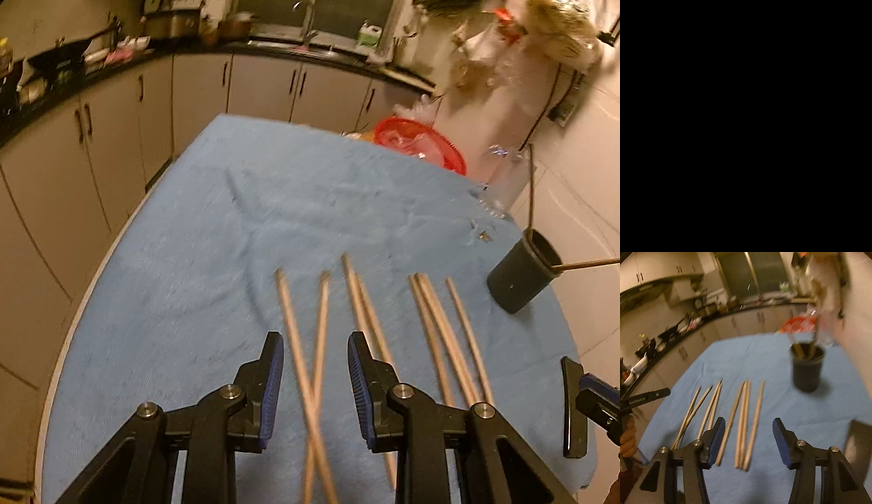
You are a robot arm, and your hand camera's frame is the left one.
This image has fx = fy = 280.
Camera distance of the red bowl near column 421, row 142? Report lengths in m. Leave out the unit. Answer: 0.741
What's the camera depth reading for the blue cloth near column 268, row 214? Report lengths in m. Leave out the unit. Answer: 0.324
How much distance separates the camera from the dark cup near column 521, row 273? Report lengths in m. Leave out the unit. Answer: 0.275
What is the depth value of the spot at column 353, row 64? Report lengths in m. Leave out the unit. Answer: 1.160
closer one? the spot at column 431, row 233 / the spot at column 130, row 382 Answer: spot at column 130, row 382
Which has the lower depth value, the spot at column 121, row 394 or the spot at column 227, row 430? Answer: spot at column 227, row 430
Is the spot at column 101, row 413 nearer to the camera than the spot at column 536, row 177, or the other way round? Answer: spot at column 101, row 413
